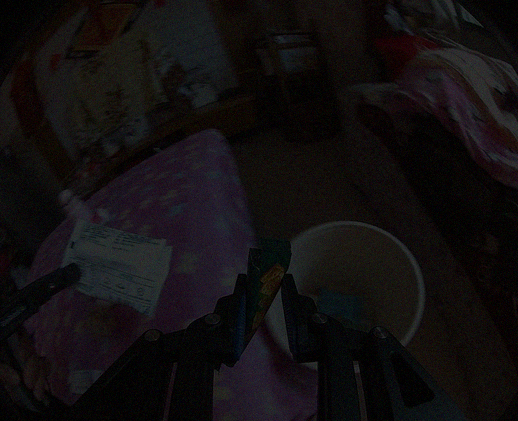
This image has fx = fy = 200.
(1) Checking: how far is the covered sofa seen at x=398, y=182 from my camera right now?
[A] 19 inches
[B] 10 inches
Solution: [A]
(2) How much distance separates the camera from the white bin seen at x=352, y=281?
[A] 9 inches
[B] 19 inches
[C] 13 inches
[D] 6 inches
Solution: [B]
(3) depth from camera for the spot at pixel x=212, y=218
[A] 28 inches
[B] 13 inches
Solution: [B]
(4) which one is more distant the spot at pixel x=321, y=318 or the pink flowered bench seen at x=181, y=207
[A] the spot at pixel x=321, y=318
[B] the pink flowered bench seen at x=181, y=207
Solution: [B]
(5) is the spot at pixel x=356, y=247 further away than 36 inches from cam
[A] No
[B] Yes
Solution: [A]
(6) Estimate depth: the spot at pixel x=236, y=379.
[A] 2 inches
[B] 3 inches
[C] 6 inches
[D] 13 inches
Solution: [C]
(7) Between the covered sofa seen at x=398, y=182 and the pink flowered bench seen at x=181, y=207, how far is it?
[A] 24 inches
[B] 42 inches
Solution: [A]
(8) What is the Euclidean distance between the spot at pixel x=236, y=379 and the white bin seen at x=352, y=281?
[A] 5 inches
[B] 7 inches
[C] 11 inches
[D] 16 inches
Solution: [D]
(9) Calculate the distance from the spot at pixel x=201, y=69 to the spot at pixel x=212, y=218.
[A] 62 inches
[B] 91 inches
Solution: [A]
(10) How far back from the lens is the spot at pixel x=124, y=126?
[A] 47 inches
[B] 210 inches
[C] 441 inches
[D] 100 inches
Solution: [A]
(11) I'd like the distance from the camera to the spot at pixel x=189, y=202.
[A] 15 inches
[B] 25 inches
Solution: [A]
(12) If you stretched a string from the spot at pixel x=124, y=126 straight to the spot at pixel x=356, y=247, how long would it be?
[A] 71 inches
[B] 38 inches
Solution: [A]
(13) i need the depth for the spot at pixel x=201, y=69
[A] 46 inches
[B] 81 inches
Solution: [A]
